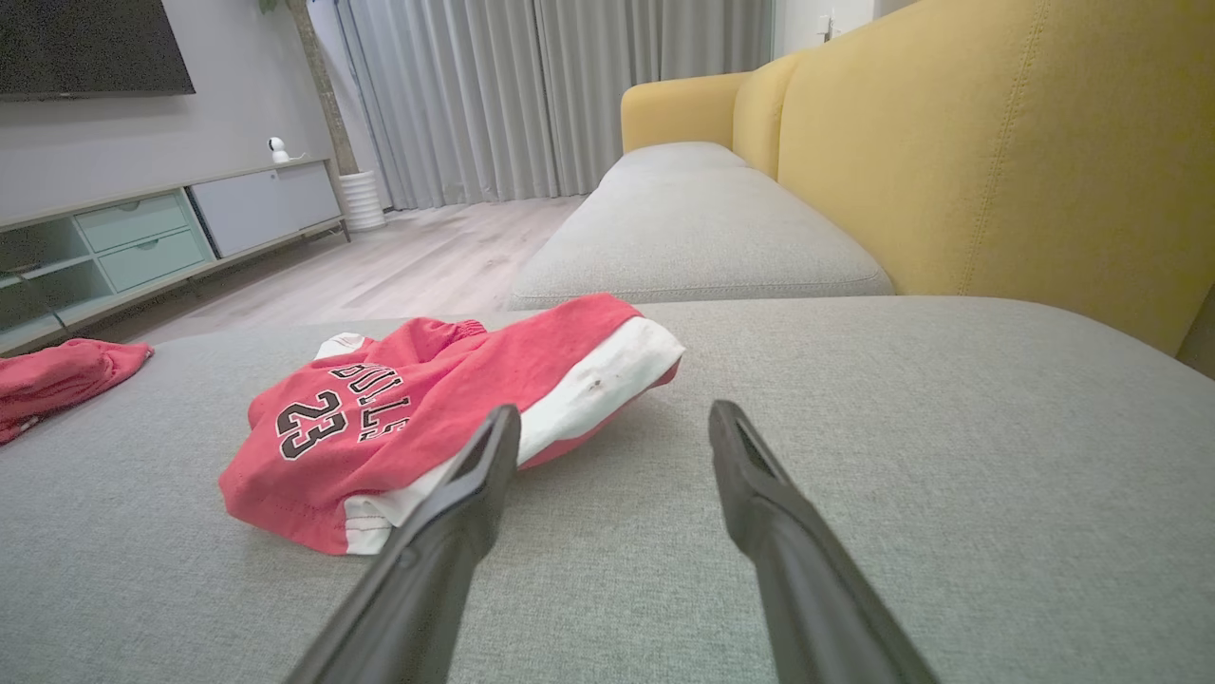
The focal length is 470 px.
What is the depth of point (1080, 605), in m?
0.169
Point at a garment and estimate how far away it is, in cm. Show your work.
Position in the image: (364, 424)
Endpoints: (229, 512), (623, 302)
Apparent size = sqrt((623 - 229)^2 + (512 - 302)^2) = 446 px
Physical size: about 22.2 cm
Distance from the camera = focal length * physical size / apparent size = 470 * 22.2 / 446 = 23.4 cm
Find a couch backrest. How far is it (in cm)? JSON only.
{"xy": [998, 141], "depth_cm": 47.2}
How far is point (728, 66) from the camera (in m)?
3.197
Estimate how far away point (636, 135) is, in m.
2.653
